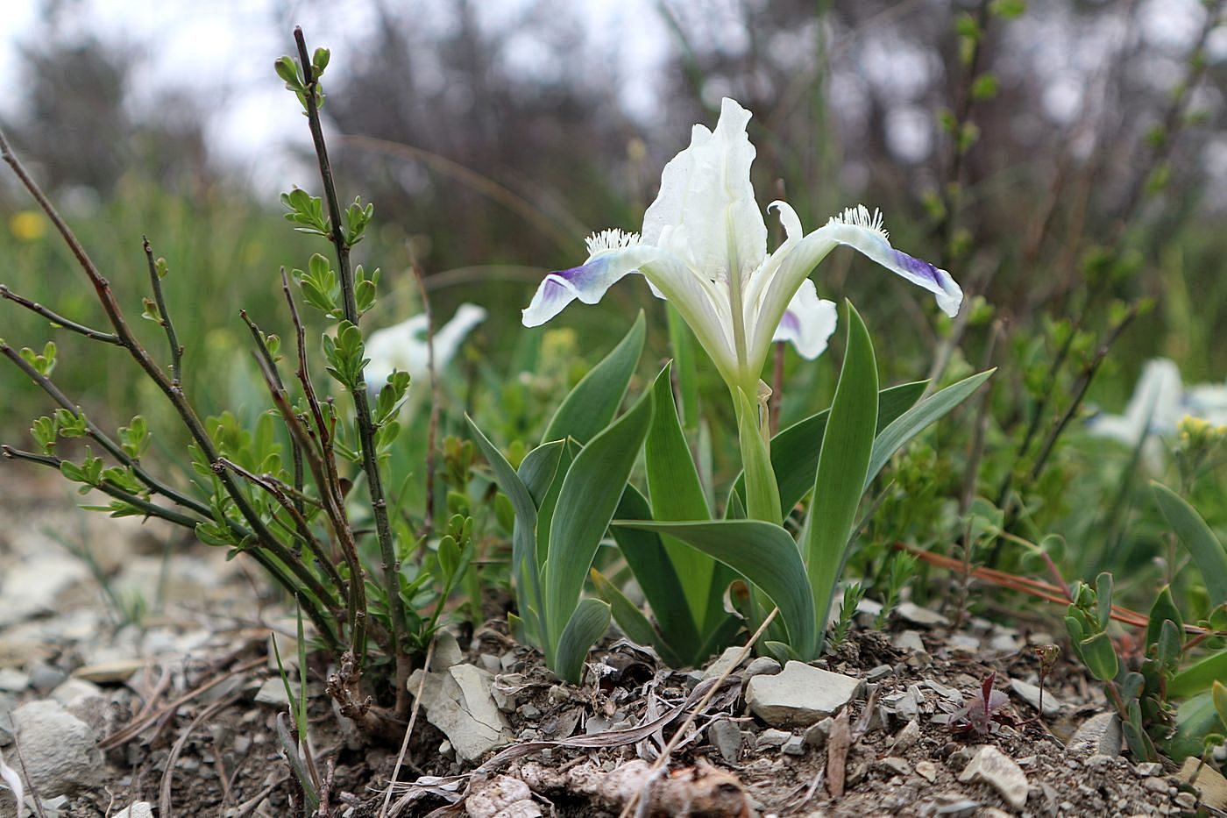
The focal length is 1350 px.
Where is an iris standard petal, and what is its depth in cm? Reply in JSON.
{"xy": [711, 202], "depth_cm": 21.5}
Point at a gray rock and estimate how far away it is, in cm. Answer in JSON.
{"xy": [800, 695], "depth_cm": 21.7}
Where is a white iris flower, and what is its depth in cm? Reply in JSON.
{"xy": [730, 257], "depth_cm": 21.7}
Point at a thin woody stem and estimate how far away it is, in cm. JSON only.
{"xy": [358, 395], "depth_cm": 21.5}
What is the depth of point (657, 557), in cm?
24.4
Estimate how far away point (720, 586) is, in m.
0.24
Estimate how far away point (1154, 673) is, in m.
0.23
